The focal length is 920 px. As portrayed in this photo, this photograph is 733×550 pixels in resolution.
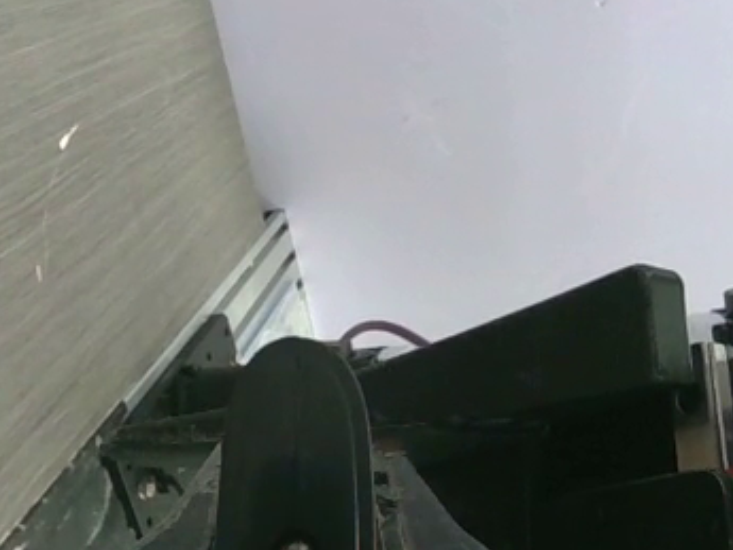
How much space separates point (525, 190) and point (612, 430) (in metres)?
0.659

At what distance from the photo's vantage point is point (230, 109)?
774 millimetres

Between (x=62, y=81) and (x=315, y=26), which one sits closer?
(x=62, y=81)

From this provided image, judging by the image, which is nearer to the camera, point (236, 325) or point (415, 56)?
point (236, 325)

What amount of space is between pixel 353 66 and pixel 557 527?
0.664 metres

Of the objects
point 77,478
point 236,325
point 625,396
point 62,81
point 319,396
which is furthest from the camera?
point 236,325

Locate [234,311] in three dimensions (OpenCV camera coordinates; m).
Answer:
(-0.105, 0.030, 0.727)

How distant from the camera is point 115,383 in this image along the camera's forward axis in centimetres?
53.3

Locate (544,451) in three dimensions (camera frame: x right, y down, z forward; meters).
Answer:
(0.036, 0.036, 0.188)

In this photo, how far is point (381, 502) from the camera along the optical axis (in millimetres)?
106

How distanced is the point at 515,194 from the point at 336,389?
0.746 m

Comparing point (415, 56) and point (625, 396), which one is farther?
point (415, 56)

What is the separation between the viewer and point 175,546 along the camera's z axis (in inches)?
3.67

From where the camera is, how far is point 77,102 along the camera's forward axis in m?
0.533

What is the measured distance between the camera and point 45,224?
483mm

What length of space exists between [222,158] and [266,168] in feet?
0.347

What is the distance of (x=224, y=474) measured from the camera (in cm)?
9.1

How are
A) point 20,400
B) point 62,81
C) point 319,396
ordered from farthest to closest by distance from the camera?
point 62,81 > point 20,400 > point 319,396

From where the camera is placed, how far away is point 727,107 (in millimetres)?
769

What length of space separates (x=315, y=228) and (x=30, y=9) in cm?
40.4

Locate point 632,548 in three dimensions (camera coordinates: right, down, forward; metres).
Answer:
(0.048, 0.050, 0.165)

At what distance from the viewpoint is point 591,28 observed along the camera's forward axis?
76.2 centimetres

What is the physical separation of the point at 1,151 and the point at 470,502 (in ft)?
1.126
